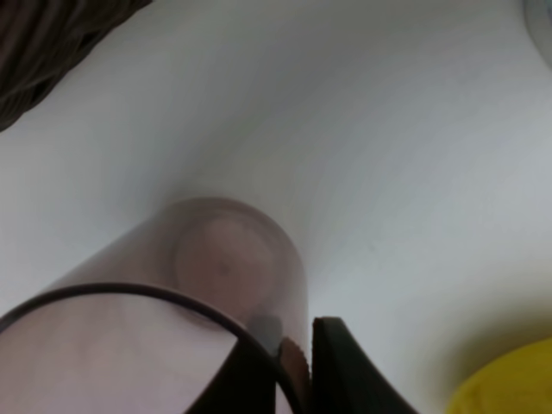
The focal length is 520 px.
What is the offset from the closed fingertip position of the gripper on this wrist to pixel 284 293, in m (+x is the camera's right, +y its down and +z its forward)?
(-0.002, 0.002, 0.075)

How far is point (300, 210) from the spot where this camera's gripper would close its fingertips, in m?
0.08

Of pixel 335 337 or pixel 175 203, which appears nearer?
pixel 335 337

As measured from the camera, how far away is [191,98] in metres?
0.18

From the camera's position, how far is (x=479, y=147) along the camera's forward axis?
18.6cm

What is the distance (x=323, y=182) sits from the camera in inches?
7.49

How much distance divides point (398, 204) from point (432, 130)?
2.9cm

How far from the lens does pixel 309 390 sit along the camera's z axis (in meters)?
0.12

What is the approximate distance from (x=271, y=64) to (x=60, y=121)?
7.8 cm

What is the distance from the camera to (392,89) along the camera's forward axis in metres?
0.18

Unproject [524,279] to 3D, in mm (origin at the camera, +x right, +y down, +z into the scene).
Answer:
(91, 26, 197)

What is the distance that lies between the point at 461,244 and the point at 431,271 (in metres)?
0.01

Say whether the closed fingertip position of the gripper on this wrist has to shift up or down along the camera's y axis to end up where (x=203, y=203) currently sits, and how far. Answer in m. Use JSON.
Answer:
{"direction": "up", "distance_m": 0.032}

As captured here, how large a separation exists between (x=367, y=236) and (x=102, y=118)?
10.5cm

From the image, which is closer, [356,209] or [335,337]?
[335,337]

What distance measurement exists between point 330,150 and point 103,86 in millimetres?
83

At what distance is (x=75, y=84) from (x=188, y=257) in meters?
0.07

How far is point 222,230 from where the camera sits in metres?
0.20

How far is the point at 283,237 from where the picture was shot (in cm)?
19.6

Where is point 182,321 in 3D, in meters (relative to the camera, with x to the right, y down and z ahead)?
(-0.038, 0.043, 0.199)

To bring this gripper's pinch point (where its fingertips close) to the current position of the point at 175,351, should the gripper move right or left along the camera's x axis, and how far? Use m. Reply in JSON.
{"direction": "left", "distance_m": 0.043}

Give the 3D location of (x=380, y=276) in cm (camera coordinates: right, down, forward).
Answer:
(3.8, 2.5, 19.9)

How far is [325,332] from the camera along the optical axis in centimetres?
10.9

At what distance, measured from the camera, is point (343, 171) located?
189 mm
